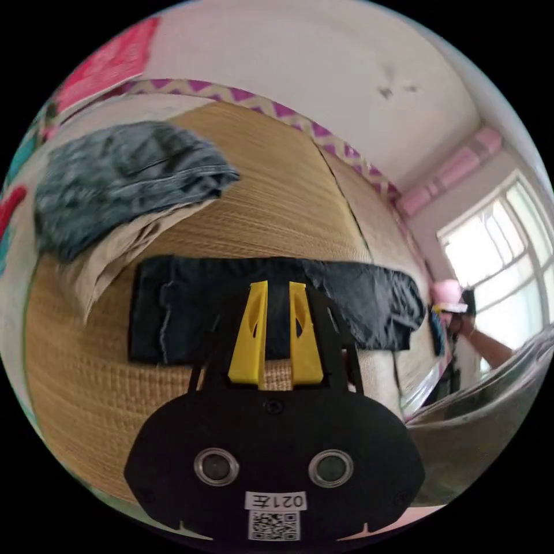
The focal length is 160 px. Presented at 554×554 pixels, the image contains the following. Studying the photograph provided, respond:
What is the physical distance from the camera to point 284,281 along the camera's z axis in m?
0.338

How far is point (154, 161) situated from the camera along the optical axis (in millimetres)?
194
